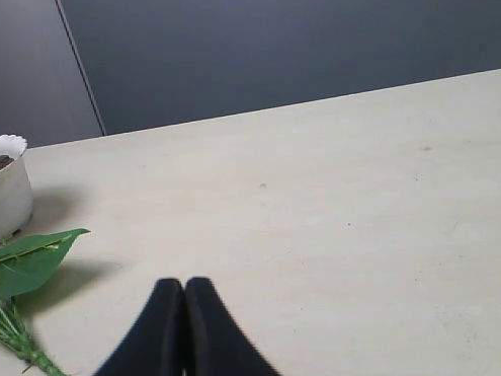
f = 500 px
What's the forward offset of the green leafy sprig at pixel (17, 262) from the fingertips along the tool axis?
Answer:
0.296 m more.
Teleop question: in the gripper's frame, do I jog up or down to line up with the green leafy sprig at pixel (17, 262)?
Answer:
Move down.
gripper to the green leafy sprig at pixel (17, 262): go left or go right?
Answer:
My answer: left.
